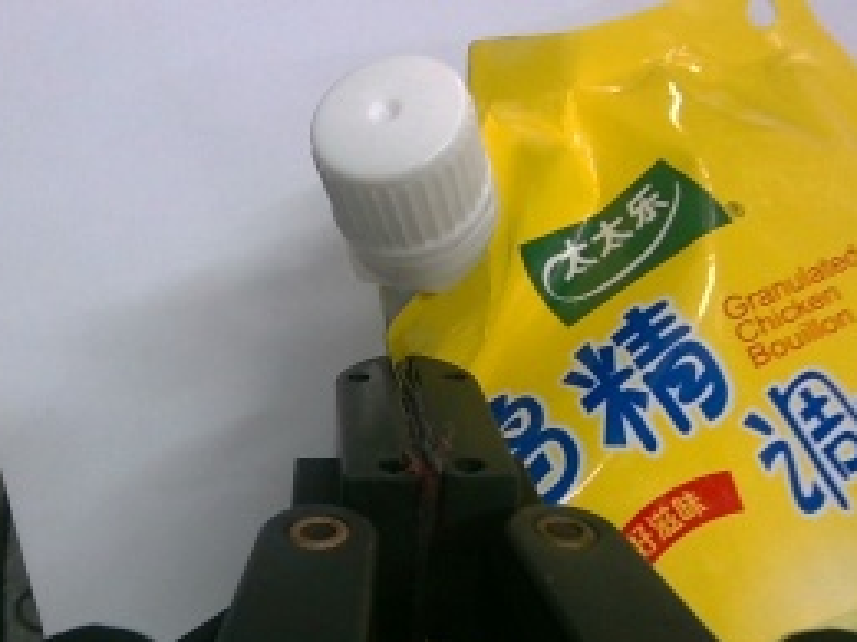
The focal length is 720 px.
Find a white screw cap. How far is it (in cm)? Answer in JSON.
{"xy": [403, 169], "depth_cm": 8.7}
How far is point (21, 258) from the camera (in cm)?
15.3
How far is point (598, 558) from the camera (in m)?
0.069
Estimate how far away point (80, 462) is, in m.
0.136
